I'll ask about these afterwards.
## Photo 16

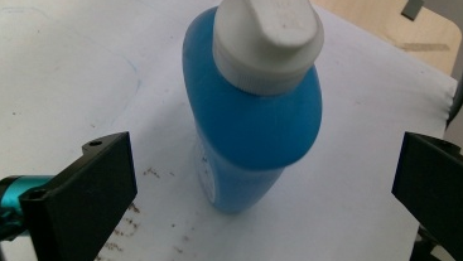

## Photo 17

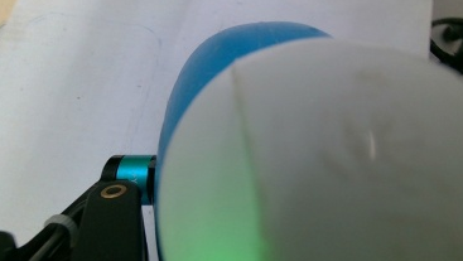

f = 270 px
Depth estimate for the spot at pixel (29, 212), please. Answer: 28.7 centimetres
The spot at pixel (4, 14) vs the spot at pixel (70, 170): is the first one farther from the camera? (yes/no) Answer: yes
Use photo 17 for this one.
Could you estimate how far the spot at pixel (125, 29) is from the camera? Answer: 33.3 centimetres
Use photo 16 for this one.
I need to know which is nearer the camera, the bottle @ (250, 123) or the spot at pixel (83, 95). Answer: the bottle @ (250, 123)
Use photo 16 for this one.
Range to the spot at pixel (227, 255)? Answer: 22.5 centimetres
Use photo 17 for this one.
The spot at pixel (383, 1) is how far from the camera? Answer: 31.8 centimetres
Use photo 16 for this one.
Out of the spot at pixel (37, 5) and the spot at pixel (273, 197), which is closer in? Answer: the spot at pixel (273, 197)
